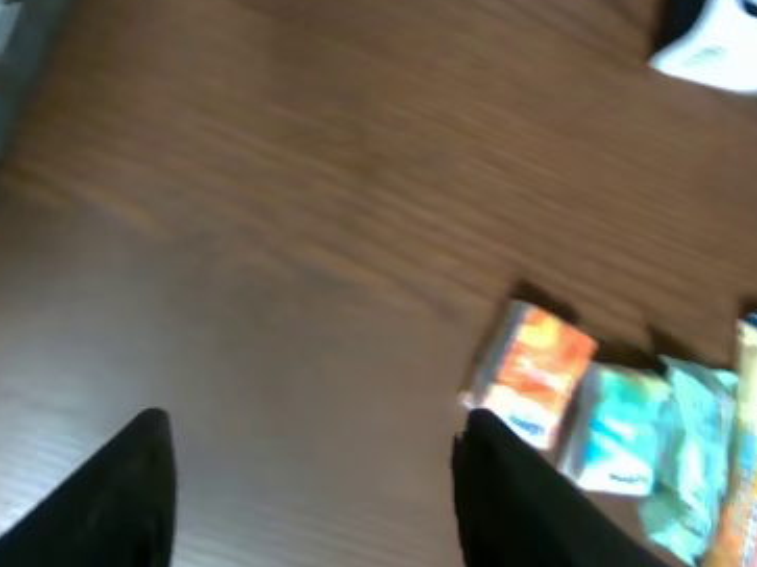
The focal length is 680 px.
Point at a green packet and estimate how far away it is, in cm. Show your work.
Position in the image: (676, 513)
Edges: (659, 458), (727, 469)
Span in pixels = √((727 - 659)² + (469 - 458)²) = 69 px
Real span ≈ 4.2 cm
Depth = focal length · real span / span in pixels = 680 · 4.2 / 69 = 41.4 cm
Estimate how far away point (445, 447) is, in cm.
41.4
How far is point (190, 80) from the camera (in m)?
0.391
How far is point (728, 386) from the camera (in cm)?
44.3
